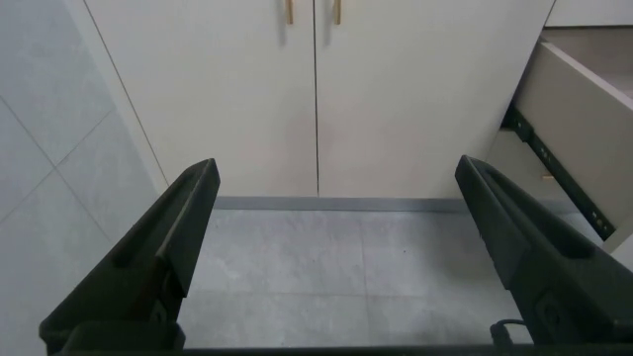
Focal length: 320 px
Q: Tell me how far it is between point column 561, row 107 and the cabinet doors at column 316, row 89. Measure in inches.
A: Just about 18.0 inches.
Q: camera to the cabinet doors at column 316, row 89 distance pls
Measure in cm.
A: The camera is 68.2 centimeters from the cabinet doors at column 316, row 89.
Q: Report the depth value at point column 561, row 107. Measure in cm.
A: About 56.5 centimeters.
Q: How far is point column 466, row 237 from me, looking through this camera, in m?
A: Estimated at 0.930 meters.
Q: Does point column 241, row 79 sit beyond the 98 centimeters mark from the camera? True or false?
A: False
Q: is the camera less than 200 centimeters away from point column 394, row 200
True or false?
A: True
